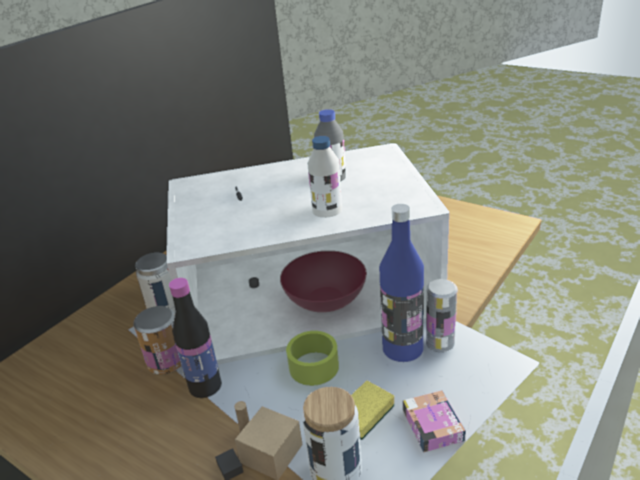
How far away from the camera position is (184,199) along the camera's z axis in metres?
1.192

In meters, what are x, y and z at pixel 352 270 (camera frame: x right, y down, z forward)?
(0.068, 0.064, 1.277)

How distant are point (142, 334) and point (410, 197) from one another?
21.33 inches

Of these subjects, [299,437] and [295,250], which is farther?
[295,250]

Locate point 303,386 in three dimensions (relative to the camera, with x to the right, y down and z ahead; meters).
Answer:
(-0.029, 0.259, 1.076)

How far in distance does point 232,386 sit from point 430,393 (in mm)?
350

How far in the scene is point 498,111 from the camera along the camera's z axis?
440.5 centimetres

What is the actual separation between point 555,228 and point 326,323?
2.215 meters

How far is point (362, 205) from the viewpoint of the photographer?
3.650 feet

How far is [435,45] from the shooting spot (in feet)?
16.139

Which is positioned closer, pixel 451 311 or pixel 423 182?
pixel 451 311

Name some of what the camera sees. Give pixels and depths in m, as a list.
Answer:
- can (157, 339): 1.081 m
- jar (155, 280): 1.197 m

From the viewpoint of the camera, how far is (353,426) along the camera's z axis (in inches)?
32.88

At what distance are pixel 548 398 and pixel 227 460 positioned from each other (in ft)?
5.123

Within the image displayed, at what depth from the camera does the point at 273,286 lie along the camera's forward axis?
1.312 meters

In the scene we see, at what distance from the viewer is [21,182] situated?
1161 mm

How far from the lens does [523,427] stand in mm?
2060

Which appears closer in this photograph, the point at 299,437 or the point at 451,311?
the point at 299,437
